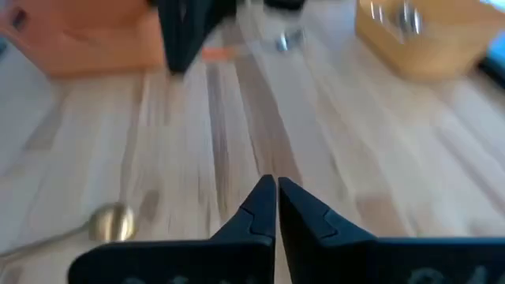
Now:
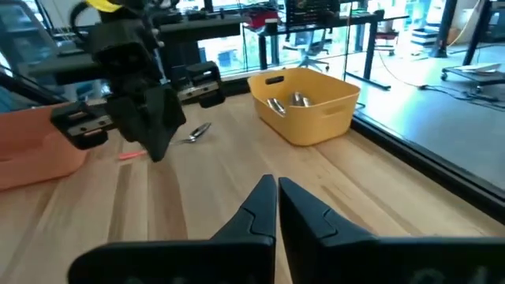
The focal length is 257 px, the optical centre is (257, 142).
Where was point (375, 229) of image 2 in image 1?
[496, 191]
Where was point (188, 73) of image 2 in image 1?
moved
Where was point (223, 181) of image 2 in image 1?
[323, 104]
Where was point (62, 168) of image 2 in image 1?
[150, 59]
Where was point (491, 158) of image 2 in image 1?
out of view
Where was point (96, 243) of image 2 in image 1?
[202, 148]
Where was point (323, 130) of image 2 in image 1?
[445, 65]
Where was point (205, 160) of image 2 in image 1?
[299, 75]
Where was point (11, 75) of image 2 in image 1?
out of view
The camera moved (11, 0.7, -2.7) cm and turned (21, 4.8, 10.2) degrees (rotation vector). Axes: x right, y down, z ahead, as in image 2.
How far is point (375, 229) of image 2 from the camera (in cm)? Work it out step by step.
In image 1: (496, 191)
Lens distortion: small
With the camera's turn undone = (496, 191) rotated by (-21, -4.8, -10.2) degrees = (495, 246)
Shift in x = 495 - 375 = 120 px
Pixels from centre = 495 - 257 = 238 px
Depth = (focal length * move right - pixels from centre * move ahead) / shift = (257 * 11 - 238 * (-2.7)) / 120 = (2827 - (-642.6)) / 120 = 3469.6 / 120 = 28.9 cm
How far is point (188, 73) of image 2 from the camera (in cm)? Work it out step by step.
In image 1: it moved, so can't triangulate
Depth: about 29.6 cm
